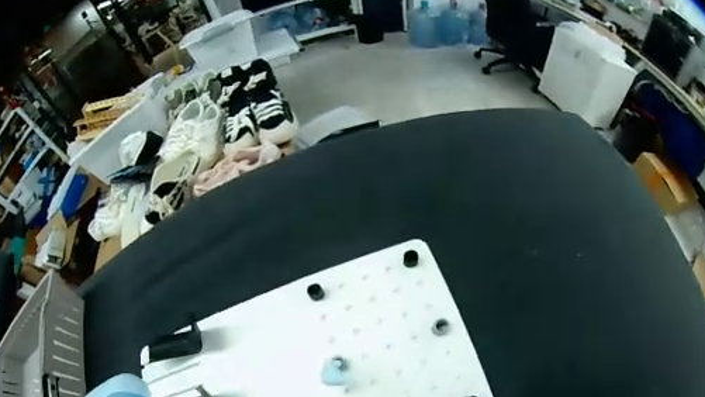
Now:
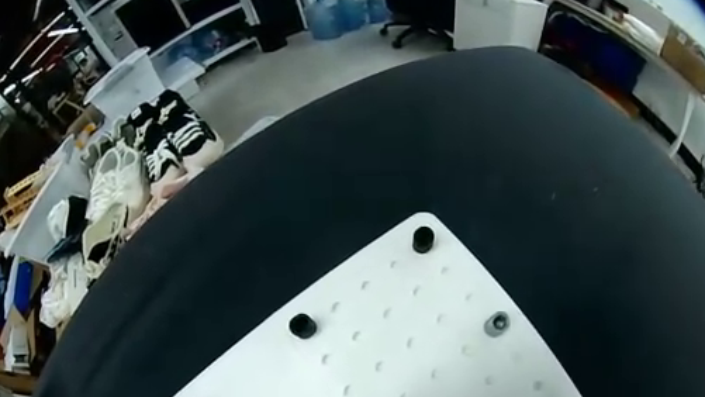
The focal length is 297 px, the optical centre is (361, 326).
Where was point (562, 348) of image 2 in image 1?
[491, 362]
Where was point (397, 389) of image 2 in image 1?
[362, 349]
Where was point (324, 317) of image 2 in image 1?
[331, 290]
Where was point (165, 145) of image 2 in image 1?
[246, 113]
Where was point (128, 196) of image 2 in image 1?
[202, 147]
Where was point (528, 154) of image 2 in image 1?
[526, 213]
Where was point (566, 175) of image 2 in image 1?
[552, 237]
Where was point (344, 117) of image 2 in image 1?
[393, 149]
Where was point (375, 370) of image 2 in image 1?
[351, 333]
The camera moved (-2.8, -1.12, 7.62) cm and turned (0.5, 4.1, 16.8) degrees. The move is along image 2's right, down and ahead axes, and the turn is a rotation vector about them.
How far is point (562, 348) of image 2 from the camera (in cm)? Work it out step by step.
Same point in image 1: (491, 362)
Lens distortion: too large to triangulate
Estimated depth ≈ 14.5 cm
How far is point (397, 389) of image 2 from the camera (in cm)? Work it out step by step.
Same point in image 1: (362, 349)
Lens distortion: small
Corrected for the turn = (362, 349) rotated by (-0.5, -4.1, -16.8) degrees = (348, 353)
Shift in x = 348 - 397 = -49 px
Pixels from centre = 348 - 361 = -13 px
Depth = (focal length * move right - pixels from centre * move ahead) / shift = (297 * (-2.8) - (-13) * 7.62) / (-49) = (-831.6 - (-99.06)) / (-49) = -732.54 / (-49) = 14.9 cm
